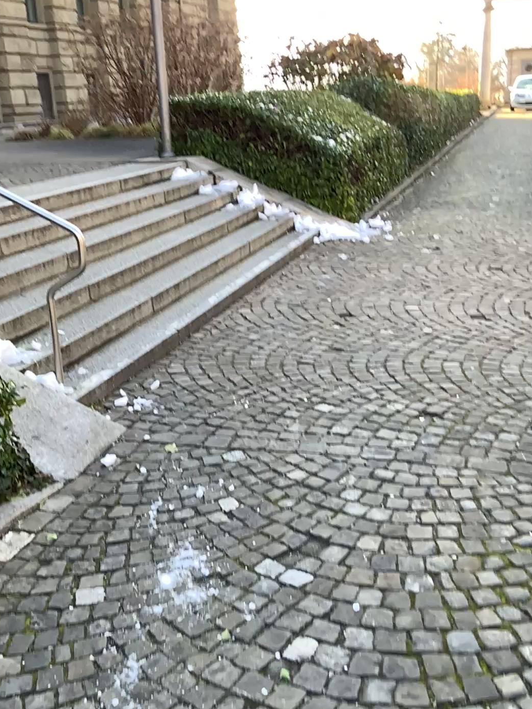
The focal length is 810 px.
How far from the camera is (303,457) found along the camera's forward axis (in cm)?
381

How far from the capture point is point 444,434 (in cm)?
400

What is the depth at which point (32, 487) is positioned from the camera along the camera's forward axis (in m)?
3.56

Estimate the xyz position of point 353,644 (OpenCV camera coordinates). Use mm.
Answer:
(266, 890, 2472)

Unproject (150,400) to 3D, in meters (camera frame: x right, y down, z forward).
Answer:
(-0.65, 0.26, 4.57)

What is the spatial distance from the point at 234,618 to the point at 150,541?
629 mm

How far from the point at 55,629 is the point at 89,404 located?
200 centimetres

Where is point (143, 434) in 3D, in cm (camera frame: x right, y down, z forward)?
(-63, 41, 416)

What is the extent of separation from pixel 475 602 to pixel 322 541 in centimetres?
64

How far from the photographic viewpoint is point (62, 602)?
9.08 ft

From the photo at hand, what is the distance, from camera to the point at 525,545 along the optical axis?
2.98 m

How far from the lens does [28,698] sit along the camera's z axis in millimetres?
2315

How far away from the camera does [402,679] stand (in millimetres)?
2314

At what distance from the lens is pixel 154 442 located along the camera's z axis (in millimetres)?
4067

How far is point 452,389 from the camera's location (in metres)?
4.58
